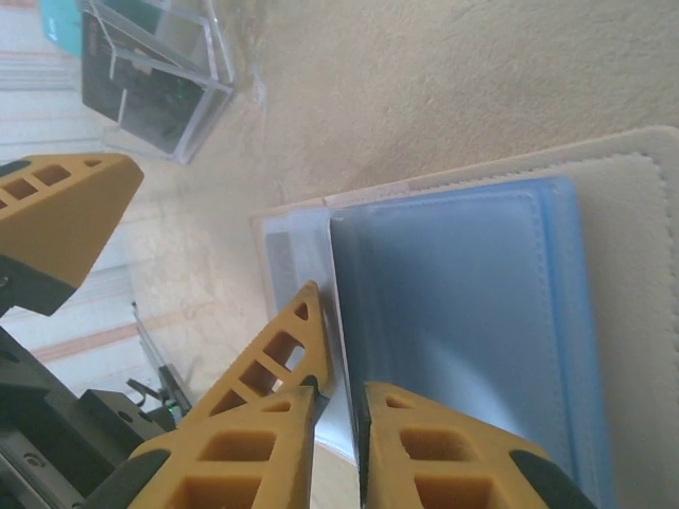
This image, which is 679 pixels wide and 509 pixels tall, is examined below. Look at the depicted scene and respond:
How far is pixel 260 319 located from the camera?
22.7 centimetres

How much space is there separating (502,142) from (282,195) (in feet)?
0.341

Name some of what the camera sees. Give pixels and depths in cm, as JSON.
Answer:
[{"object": "beige cover", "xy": [637, 276], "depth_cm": 7.1}]

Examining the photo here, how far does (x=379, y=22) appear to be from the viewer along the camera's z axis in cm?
10.8

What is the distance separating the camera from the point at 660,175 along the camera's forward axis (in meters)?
0.065

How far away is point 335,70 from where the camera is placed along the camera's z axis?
127mm

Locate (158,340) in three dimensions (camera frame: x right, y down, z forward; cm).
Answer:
(-24.3, 12.1, 56.7)

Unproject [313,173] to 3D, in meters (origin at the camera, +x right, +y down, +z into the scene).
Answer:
(-0.008, -0.028, 0.150)

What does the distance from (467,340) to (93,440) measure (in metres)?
0.120

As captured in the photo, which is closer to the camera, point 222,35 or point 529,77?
point 529,77

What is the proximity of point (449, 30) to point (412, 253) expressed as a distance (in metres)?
0.053

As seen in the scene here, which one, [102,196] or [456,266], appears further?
[102,196]

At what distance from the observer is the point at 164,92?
19.9 cm

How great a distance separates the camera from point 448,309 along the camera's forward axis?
0.101m

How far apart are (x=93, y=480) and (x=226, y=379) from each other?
0.055 meters

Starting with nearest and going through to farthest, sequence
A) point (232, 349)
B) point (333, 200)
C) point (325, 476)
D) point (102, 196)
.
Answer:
1. point (333, 200)
2. point (102, 196)
3. point (325, 476)
4. point (232, 349)

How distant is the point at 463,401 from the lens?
102 millimetres

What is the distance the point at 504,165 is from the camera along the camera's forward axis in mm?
87
